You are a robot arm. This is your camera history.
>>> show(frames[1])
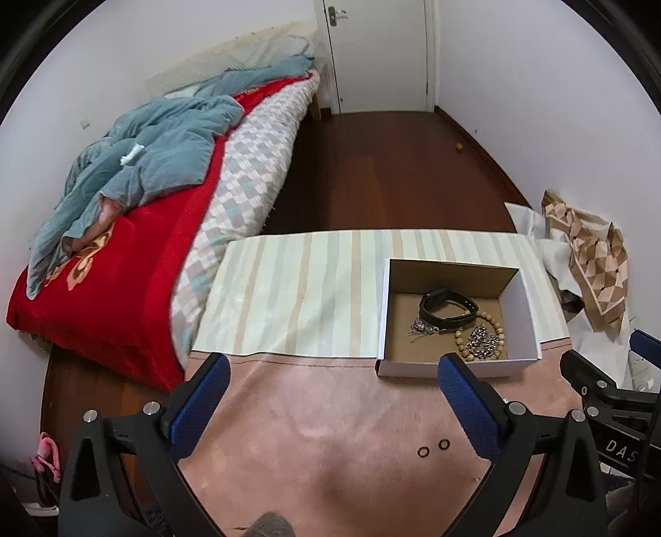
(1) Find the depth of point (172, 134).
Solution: 51.6 cm from the camera.
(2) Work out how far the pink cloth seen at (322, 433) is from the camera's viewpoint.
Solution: Around 24.8 cm.
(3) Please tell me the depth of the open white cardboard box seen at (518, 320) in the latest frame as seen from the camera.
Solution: About 24.8 cm.
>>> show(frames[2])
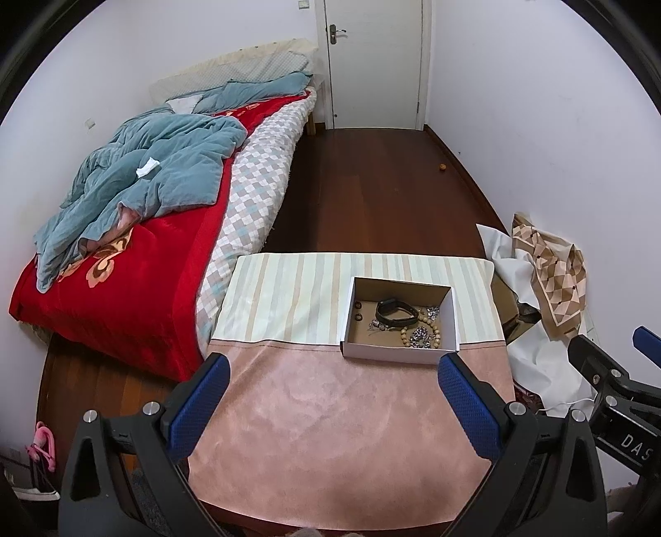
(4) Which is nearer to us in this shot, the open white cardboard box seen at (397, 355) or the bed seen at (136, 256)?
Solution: The open white cardboard box is in front.
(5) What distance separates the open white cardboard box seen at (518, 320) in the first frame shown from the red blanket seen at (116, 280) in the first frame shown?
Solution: Straight line: 63.5 cm.
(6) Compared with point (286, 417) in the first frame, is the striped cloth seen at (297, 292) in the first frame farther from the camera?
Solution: Yep.
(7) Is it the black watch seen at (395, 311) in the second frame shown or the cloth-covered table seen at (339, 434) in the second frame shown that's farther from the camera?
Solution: The black watch is deeper.
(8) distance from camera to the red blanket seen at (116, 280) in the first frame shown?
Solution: The depth is 34.2 cm.
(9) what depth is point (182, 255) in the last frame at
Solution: Its depth is about 50.0 cm.
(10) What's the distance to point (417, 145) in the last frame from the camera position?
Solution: About 183.0 cm from the camera.
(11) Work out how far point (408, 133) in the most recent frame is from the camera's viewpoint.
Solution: About 199.3 cm.
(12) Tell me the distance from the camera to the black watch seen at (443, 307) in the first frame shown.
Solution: Roughly 31.5 cm from the viewpoint.
